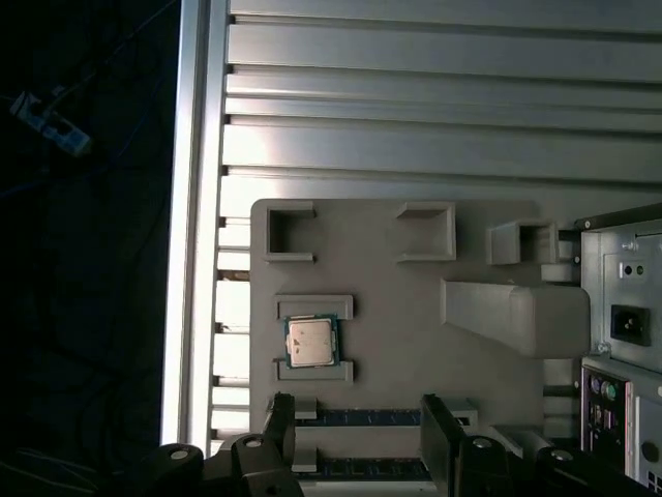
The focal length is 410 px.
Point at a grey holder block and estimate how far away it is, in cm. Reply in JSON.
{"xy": [286, 304], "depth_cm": 29.2}
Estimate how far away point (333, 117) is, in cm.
31.5
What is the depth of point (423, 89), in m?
0.317
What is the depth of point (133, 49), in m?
1.154
